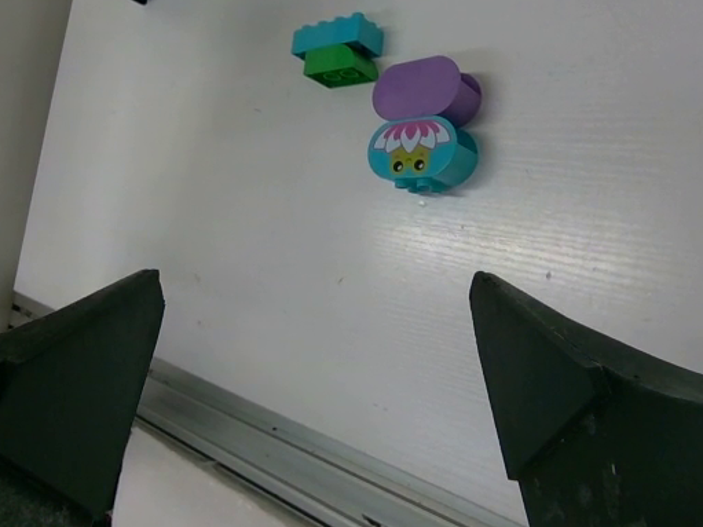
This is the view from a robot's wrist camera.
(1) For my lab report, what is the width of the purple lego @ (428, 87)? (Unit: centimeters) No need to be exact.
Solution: 4 centimeters
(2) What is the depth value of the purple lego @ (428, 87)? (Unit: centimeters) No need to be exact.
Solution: 33 centimeters
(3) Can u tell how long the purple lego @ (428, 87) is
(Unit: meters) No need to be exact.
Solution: 0.07 meters
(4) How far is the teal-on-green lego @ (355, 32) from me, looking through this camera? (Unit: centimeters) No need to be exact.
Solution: 38 centimeters
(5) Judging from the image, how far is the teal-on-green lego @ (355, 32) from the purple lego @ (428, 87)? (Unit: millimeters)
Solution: 80 millimeters
